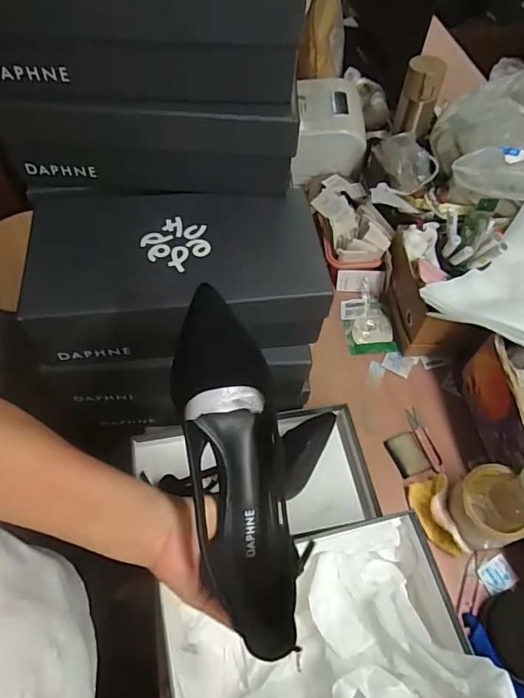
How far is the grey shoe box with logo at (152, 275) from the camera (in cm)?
51.6
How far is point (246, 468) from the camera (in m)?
0.310
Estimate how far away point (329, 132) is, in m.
0.896
